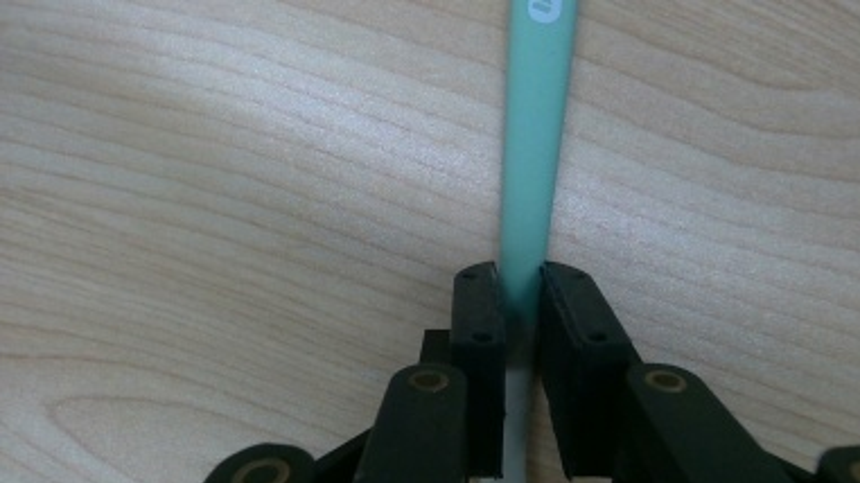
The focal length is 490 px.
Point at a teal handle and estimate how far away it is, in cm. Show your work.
Pixel: (540, 109)
Endpoints: (503, 160), (555, 164)
Apparent size = sqrt((555 - 503)^2 + (164 - 160)^2) = 52 px
True size: about 1.1 cm
Distance from the camera = focal length * true size / apparent size = 490 * 1.1 / 52 = 10.4 cm
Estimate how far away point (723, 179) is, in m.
0.111
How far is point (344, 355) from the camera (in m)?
0.113
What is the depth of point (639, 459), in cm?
6.6
